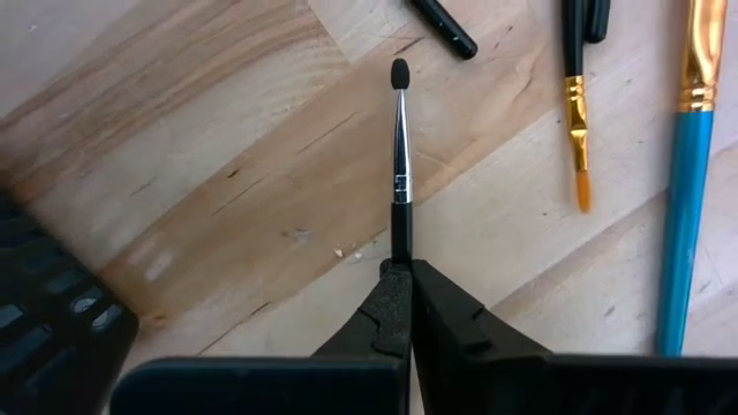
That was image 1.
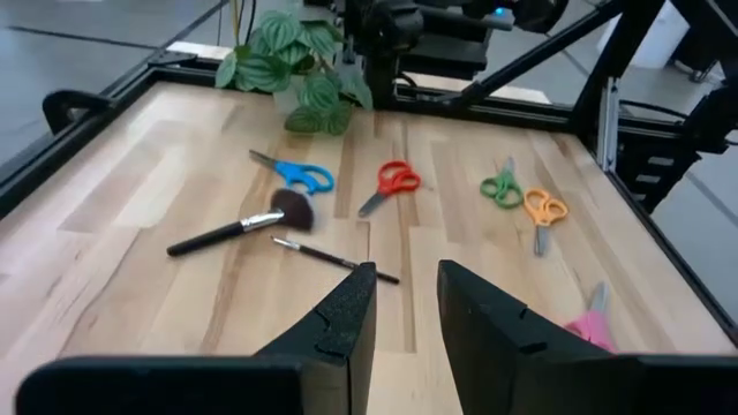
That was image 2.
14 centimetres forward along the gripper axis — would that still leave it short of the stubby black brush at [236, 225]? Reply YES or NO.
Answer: YES
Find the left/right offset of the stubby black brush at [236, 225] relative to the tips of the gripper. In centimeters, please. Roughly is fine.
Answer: Left: 15 centimetres
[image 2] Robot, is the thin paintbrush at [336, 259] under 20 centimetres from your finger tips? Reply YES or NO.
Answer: NO
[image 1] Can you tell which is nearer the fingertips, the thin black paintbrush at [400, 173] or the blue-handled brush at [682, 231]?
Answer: The thin black paintbrush
